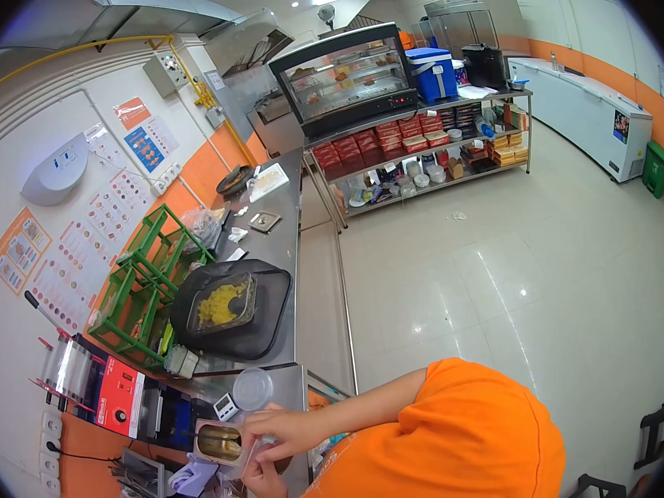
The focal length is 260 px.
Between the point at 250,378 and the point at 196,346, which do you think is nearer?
the point at 250,378

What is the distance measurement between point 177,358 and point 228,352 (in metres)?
0.19

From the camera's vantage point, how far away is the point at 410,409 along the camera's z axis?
0.22 m

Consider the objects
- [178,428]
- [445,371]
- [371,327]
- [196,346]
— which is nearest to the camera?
[445,371]

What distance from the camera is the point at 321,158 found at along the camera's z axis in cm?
201.2

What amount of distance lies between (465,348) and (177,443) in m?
1.37

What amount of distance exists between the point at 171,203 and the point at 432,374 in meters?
1.54

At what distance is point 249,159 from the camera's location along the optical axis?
228.2 cm

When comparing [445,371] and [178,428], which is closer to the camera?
[445,371]

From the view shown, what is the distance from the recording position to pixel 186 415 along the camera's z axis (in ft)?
1.91

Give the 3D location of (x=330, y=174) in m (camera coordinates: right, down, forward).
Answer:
(-0.008, -0.599, 1.994)

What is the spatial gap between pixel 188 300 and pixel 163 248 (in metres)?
0.37

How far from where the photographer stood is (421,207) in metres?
2.01

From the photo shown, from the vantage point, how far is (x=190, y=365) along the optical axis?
2.293 ft

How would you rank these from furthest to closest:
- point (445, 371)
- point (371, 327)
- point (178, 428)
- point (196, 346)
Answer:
1. point (371, 327)
2. point (196, 346)
3. point (178, 428)
4. point (445, 371)

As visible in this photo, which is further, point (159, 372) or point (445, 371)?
point (159, 372)

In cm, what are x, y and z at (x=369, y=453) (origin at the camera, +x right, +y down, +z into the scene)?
(4.3, 22.0, 20.7)

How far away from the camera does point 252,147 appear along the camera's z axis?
7.746ft

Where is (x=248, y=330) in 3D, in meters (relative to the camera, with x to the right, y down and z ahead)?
(-0.286, 0.278, 0.814)

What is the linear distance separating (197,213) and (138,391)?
3.041 ft

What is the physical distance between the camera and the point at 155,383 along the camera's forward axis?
0.53 metres

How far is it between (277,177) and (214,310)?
84.9cm

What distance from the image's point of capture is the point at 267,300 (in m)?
0.86
